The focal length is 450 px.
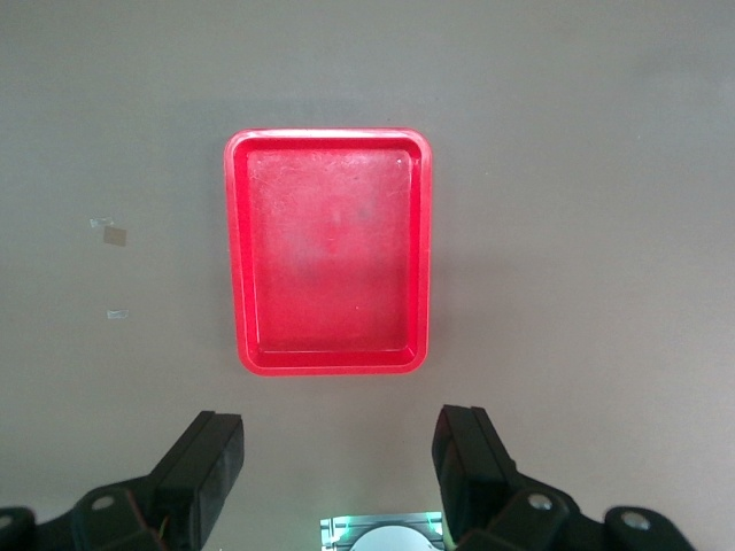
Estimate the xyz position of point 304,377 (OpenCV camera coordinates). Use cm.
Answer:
(-9.7, 14.8, 65.8)

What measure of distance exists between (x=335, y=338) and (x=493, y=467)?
1.573ft

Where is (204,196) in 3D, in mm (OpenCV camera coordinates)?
(-222, -108, 596)

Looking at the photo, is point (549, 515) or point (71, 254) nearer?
point (549, 515)

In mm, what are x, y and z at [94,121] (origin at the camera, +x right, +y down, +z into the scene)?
(-358, -203, 571)

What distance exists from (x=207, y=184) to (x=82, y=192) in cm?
16.9

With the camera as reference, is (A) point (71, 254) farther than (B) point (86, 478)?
No

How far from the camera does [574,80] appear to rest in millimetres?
575

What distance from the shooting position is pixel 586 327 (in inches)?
25.68

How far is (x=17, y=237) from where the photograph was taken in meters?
0.601

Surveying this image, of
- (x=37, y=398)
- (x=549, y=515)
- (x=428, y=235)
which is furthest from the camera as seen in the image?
(x=37, y=398)

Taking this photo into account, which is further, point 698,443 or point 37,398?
point 698,443

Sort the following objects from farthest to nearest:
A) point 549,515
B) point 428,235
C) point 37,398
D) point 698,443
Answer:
1. point 698,443
2. point 37,398
3. point 428,235
4. point 549,515

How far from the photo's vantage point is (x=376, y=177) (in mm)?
595

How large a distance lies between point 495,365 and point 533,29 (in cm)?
45.9

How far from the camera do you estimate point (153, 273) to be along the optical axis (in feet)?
2.026

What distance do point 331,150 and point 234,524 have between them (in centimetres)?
60.2

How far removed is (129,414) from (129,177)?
0.351 m

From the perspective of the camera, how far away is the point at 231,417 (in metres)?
0.203

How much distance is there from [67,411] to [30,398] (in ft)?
0.180

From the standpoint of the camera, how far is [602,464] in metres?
0.705

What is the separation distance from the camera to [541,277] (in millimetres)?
633

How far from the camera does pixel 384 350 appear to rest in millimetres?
649
